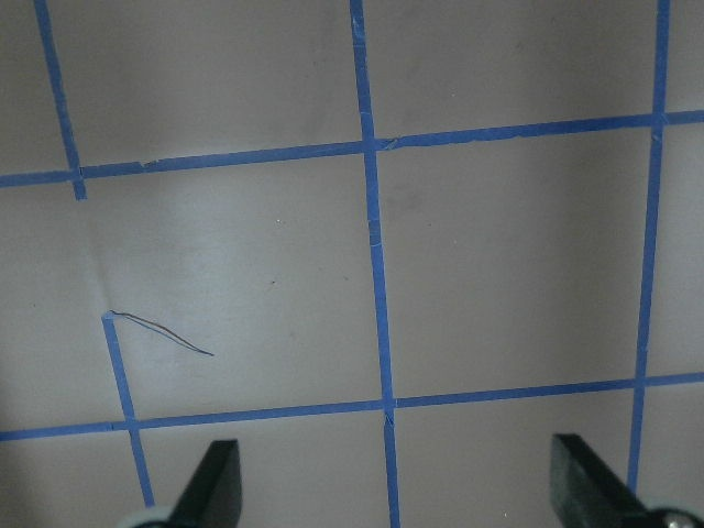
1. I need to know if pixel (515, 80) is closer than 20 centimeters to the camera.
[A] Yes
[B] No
B
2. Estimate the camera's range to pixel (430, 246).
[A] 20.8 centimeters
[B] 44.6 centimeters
B
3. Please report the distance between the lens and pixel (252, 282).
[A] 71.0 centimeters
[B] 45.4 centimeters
B
